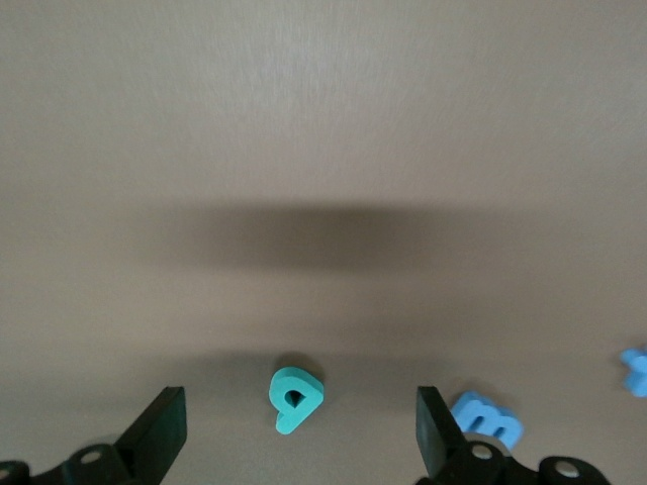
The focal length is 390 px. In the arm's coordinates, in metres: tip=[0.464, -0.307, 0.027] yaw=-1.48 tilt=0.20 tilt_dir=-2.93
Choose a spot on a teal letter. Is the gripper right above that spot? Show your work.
Teal letter: at (294, 397)
Where the gripper would land: (304, 354)
Gap right in the picture ≈ -0.005 m
Gap up in the picture ≈ -0.024 m
Picture right, in the arm's axes = (cos(yaw), sin(yaw)) = (cos(-1.48), sin(-1.48)) = (0.091, -0.996)
Picture up, in the arm's axes = (-sin(yaw), cos(yaw)) = (0.996, 0.091)
Move = gap right * picture right + gap up * picture up = -0.005 * (0.091, -0.996) + (-0.024) * (0.996, 0.091) = (-0.024, 0.003) m
Target = tip + move = (0.464, -0.307) + (-0.024, 0.003) = (0.440, -0.304) m
Distance to move = sqrt((-0.024)^2 + 0.003^2) = 0.024 m
Lined up (within 0.02 m)? 0.024 >= 0.02, so no
